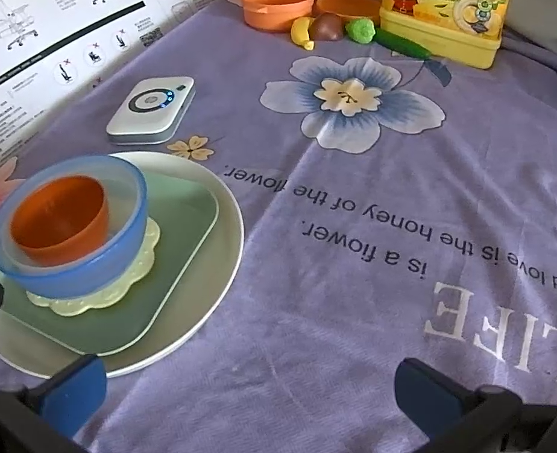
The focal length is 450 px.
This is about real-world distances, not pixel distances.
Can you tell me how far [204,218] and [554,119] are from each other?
38.1 cm

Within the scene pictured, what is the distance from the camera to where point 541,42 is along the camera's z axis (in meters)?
0.486

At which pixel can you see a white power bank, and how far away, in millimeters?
(151, 107), 381 millimeters

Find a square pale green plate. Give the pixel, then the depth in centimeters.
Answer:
[172,277], 25.4 centimeters

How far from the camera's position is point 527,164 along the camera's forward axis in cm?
35.3

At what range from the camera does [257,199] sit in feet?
1.048

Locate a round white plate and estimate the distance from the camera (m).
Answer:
(214, 272), 0.253 m

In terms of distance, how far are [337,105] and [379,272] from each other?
192mm

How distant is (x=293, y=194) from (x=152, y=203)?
100 mm

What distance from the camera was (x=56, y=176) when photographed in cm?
27.1

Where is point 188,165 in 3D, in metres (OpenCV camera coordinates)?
(-0.064, -0.044, 0.316)

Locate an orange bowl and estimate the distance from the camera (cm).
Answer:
[57,216], 26.2 cm

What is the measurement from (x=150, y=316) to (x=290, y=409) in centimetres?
9.0

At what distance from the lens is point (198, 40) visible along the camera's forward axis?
505 millimetres

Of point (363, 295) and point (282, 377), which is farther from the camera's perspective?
point (363, 295)

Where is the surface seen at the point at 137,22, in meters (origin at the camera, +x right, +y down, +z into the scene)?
(-0.186, -0.278, 0.541)

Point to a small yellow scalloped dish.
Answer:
[87,304]

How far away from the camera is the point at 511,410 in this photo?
2.99 inches

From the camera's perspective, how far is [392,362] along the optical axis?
23.4cm

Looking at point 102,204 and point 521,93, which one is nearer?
point 102,204

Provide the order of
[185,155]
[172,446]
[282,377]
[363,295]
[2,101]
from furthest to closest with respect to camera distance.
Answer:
[2,101] > [185,155] > [363,295] > [282,377] > [172,446]

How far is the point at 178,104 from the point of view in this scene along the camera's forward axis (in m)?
0.384
